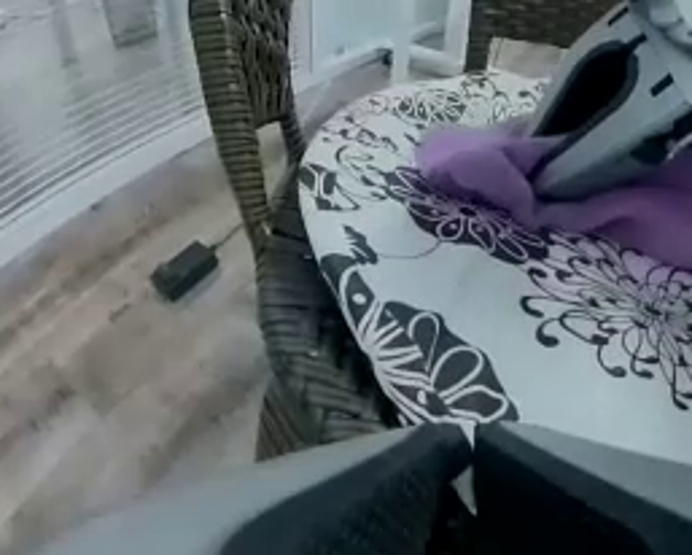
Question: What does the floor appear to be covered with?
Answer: Wood-look planks

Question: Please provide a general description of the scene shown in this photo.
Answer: A white surface with a dark floral pattern stands beside woven wicker furniture, and a grey gripper-like device rests against purple fabric on top of it. A small black box lies on the wood-look floor to the left, near a window or glass panel with horizontal slats. Grey and black gripper jaws are visible along the bottom edge.

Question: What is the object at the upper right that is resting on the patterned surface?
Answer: A grey gripper-like device

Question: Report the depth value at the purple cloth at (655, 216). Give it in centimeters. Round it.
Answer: 16 cm

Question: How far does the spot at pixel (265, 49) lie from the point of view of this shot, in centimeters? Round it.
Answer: 19 cm

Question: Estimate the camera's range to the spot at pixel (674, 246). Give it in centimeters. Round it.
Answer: 16 cm

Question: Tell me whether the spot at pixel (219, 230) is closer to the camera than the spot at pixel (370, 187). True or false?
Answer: false

